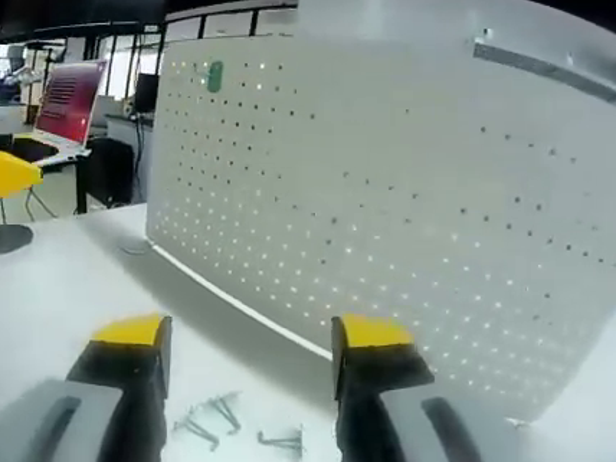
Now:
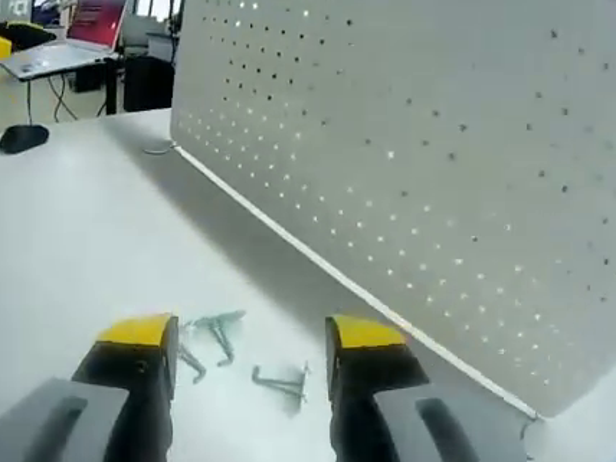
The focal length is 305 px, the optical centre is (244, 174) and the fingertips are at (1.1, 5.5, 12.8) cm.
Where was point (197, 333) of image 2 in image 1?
[205, 411]
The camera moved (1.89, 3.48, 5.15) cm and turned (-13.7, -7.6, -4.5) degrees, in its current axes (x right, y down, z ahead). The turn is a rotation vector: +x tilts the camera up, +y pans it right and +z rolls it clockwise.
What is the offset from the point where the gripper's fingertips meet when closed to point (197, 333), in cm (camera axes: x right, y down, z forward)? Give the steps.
Match in image 1: (205, 411)
Lens distortion: too large to triangulate
Depth by eye ≈ 23.0 cm
Right of the camera ≈ -3.9 cm
Down from the camera ≈ 13.4 cm
From the fingertips = (right, down, depth) - fingertips = (-3.9, 13.4, 23.0) - (1.1, 5.5, 12.8) = (-5.0, 7.9, 10.2) cm
Would closing now pinch that exact spot? no
